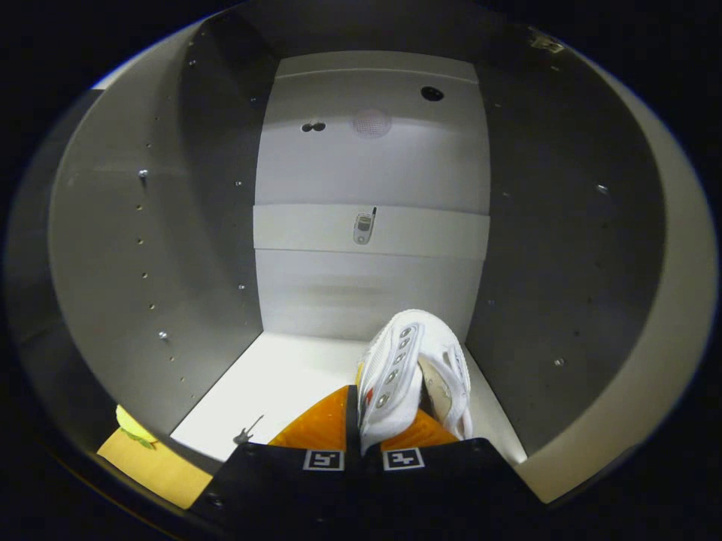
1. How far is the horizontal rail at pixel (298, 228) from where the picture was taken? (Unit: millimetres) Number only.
330
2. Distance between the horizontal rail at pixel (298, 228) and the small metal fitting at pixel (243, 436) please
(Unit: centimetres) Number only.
29.7
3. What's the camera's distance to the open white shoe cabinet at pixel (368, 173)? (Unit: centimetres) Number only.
30.7
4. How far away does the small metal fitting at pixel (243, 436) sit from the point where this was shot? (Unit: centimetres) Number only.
15.6
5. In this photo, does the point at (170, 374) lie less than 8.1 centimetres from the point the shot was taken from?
no
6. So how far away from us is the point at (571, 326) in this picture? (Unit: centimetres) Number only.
13.2
